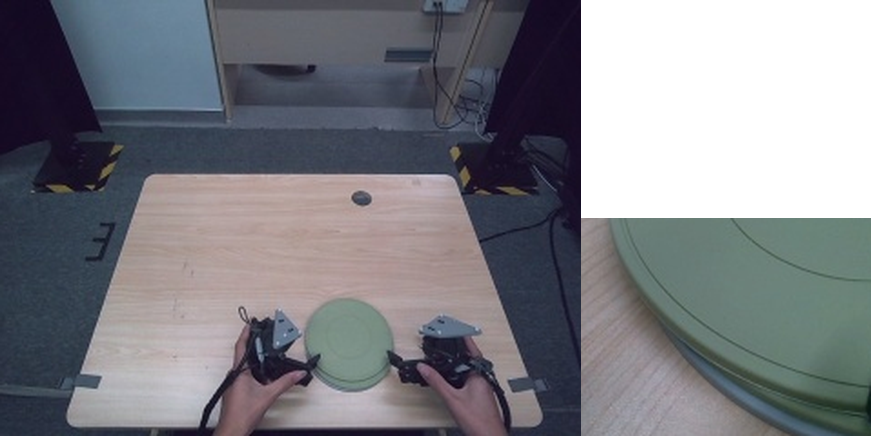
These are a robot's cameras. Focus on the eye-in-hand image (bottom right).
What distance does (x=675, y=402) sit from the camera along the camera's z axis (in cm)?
11.4

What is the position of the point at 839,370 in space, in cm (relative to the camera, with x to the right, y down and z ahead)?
(2.7, 1.1, 10.6)

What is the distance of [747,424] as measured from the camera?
0.376 feet

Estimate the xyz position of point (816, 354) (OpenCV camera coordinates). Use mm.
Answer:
(22, 7, 106)

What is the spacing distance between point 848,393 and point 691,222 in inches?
2.60

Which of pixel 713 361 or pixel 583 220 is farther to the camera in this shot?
pixel 583 220

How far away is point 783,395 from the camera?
0.367 feet

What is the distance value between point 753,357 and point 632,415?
0.124 feet

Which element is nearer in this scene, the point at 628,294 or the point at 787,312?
the point at 787,312

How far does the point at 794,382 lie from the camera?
4.34 inches

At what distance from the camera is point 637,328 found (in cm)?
12.4

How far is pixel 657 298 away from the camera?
107 mm

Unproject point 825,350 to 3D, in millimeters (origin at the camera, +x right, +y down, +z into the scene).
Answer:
(24, 6, 104)

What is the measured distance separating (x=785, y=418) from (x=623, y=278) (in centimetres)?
7.0

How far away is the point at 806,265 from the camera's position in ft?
0.39

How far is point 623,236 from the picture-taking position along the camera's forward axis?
0.378 ft

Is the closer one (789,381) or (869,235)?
(789,381)

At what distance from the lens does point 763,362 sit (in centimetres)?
11.1

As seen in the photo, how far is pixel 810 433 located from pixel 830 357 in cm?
2.3

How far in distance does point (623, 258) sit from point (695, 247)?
2.2cm

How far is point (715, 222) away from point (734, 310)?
0.03m
